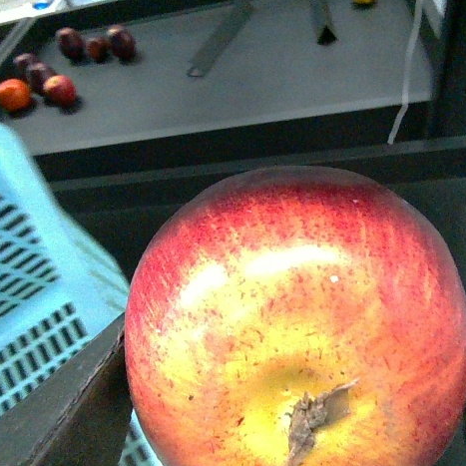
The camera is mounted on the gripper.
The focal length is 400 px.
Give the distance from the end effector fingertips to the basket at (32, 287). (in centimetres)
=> 36.3 centimetres.
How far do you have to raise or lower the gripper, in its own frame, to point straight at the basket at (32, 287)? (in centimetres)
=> 16.6 centimetres down.
